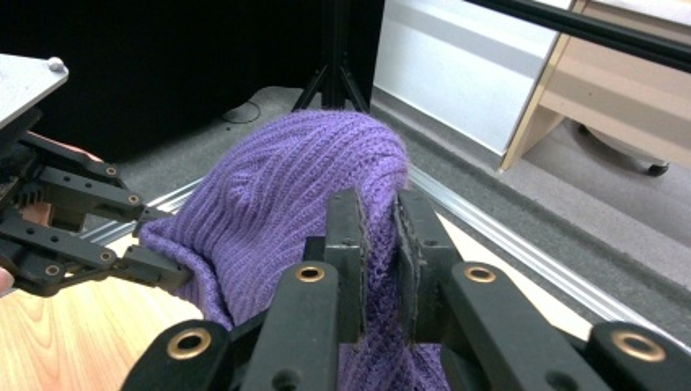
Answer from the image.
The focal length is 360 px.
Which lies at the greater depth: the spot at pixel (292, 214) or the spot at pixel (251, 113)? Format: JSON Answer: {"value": "spot at pixel (251, 113)"}
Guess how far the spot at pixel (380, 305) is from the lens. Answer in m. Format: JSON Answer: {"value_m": 0.093}
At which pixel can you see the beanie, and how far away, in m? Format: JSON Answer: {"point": [286, 214], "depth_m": 0.147}
